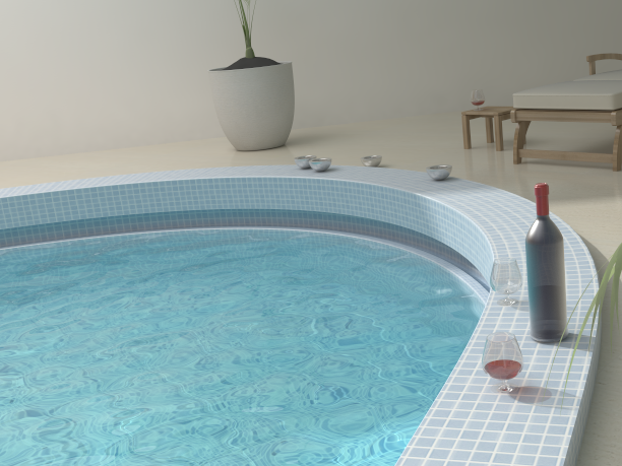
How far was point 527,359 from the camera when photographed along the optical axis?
2.33 metres

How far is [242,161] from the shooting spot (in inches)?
263

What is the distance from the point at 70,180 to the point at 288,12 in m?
2.76

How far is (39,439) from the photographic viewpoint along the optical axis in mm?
3056

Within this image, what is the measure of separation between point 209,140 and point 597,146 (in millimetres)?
3632

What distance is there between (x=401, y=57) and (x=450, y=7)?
0.62 metres

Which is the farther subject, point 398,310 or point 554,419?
point 398,310

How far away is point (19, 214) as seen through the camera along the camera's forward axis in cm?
587

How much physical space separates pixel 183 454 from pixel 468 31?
6090 millimetres

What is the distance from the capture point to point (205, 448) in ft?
9.28

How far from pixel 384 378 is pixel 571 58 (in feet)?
19.1

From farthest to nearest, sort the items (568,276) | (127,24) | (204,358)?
1. (127,24)
2. (204,358)
3. (568,276)

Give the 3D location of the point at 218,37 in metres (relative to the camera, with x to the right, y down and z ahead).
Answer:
(-0.81, -1.71, 8.00)

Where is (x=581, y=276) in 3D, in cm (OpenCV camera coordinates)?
(90, 15, 294)

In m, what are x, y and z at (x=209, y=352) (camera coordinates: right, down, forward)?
(-0.40, 0.48, 3.64)

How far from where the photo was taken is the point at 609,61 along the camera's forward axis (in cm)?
817

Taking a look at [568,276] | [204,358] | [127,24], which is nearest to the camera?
[568,276]

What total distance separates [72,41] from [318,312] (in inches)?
194

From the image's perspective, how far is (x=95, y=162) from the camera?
746cm

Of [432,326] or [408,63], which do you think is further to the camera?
[408,63]

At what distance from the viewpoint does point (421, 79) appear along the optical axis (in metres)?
8.14

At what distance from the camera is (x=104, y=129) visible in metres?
8.15
